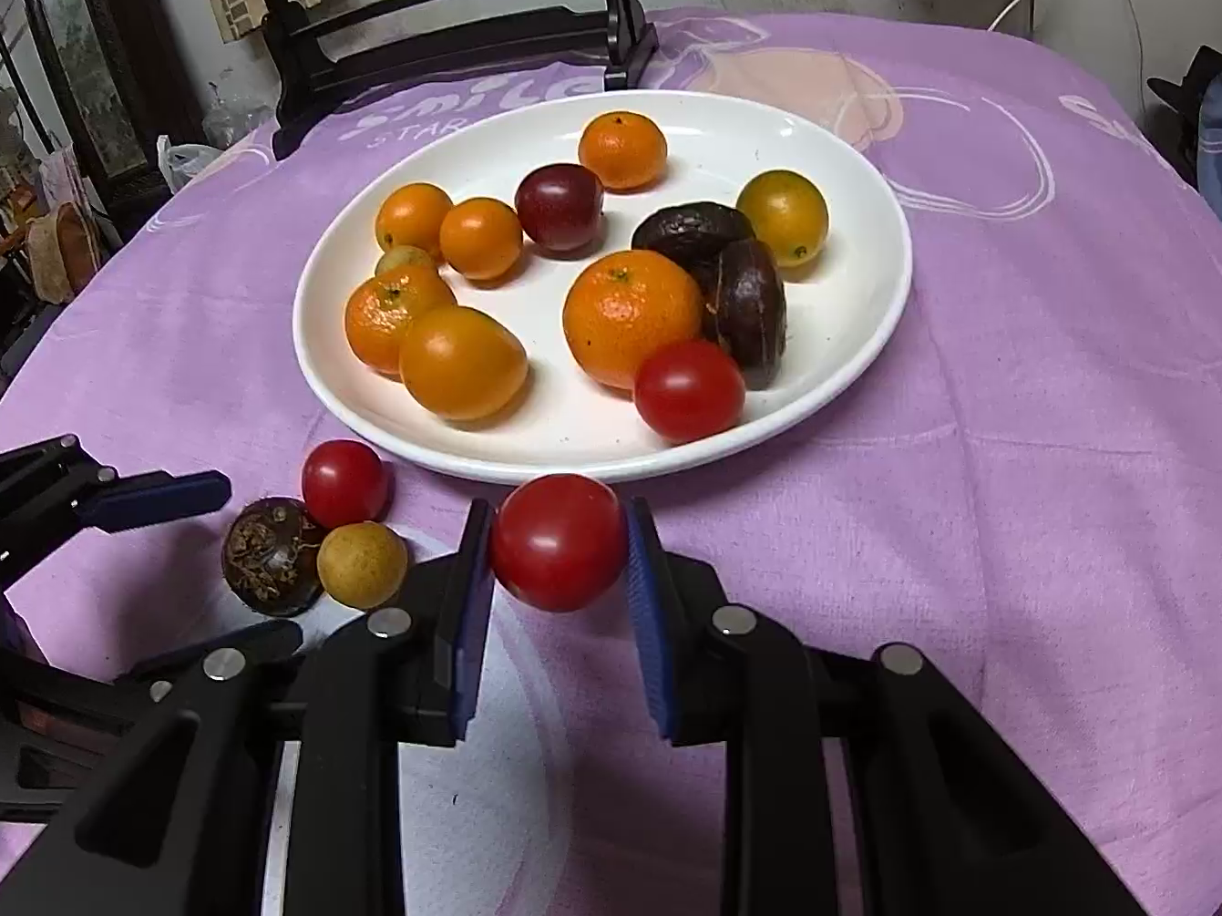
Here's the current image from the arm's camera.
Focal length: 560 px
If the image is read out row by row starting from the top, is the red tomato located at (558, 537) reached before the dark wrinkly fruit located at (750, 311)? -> No.
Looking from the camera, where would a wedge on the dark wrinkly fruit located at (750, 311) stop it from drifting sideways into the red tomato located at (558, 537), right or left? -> Left.
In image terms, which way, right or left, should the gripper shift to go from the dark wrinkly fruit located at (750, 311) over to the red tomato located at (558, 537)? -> Left.
